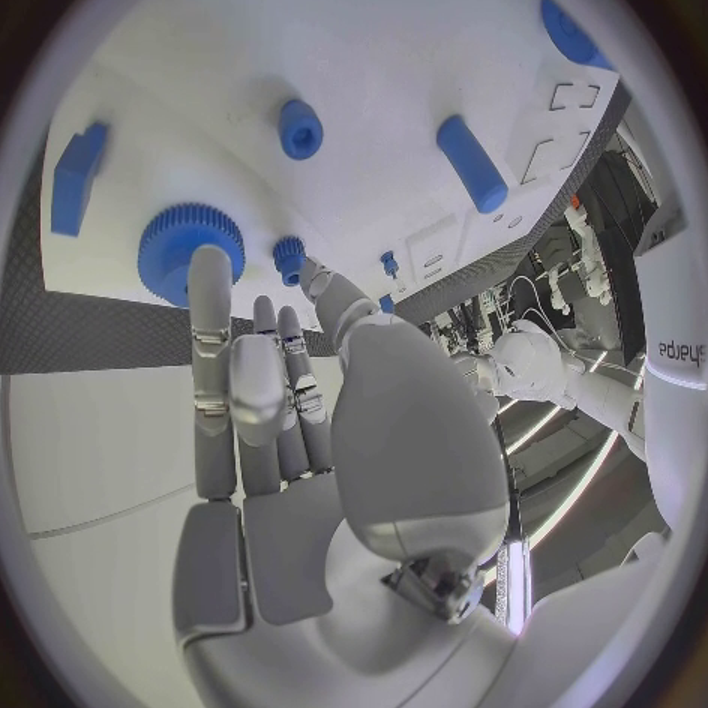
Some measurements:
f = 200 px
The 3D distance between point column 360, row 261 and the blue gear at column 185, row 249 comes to 5.6 inches.
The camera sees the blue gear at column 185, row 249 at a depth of 2.7 inches.
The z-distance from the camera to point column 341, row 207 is 4.2 inches.
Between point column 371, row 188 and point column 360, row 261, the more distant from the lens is point column 360, row 261.
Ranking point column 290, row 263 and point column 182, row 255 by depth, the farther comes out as point column 290, row 263.
